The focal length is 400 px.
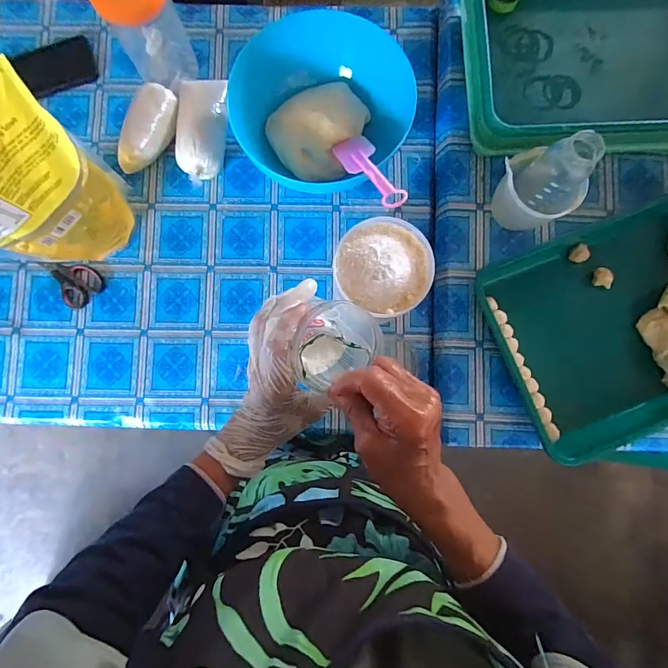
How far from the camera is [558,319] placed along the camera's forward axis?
604 mm

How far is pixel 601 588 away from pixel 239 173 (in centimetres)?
150.8

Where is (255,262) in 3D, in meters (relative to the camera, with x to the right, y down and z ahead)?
(-0.119, -0.108, 0.595)

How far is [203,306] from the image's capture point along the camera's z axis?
58.7 cm

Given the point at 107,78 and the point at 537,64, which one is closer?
the point at 537,64

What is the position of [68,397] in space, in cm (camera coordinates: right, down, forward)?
(-38.8, 9.2, 57.1)

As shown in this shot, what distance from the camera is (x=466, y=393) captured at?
21.84 inches

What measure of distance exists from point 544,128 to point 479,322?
0.254 meters

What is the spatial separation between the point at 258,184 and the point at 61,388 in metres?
0.420

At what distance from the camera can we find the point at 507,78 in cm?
54.5

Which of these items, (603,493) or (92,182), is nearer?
(92,182)

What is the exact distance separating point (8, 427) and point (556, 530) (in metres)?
1.703

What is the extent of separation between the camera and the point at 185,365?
57.7 centimetres

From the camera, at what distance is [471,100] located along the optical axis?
0.529m

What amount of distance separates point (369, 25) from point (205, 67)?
0.914 ft

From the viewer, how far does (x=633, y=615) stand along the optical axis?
1.175 metres

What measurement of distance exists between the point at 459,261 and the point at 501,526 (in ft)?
3.918

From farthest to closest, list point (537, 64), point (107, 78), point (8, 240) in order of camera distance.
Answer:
point (107, 78), point (537, 64), point (8, 240)

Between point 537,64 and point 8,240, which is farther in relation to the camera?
point 537,64

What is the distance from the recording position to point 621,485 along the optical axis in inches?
49.60

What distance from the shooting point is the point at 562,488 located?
133.9cm

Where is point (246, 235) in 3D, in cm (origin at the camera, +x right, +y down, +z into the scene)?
(-13.4, -14.9, 59.5)

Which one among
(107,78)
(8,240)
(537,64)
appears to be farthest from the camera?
(107,78)
